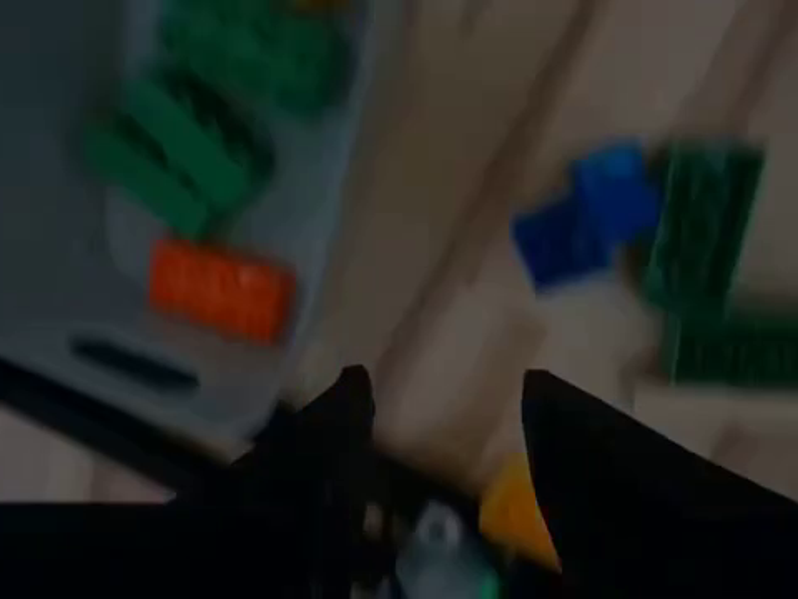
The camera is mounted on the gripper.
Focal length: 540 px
Relative to the blue block at <591, 212>, which way is the orange block at <218, 287> in the photo: right or left? Answer in JSON.
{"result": "left"}

Judging by the picture, is the grey bin at <37, 250> right of the gripper or left of it? Answer in JSON.
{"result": "left"}

As seen in this image, should the gripper go down or up to get clear of the blue block at <591, 212>? Answer in JSON.
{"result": "down"}

